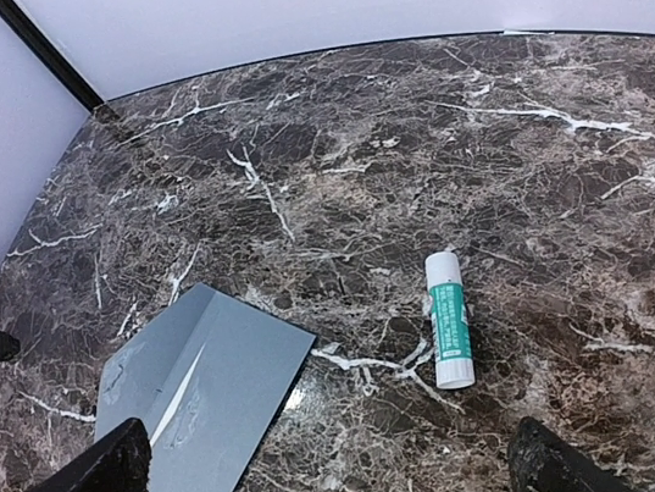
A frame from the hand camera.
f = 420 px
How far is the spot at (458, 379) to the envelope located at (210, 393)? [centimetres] 18.8 cm
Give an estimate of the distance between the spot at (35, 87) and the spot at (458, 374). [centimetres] 86.7 cm
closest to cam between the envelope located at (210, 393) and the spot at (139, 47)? the envelope located at (210, 393)
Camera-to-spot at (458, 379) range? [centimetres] 23.1 cm
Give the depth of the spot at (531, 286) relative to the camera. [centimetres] 26.2 cm
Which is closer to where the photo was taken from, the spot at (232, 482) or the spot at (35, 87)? the spot at (232, 482)
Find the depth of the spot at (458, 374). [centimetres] 23.2 cm
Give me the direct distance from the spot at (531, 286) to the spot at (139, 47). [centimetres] 68.2 cm
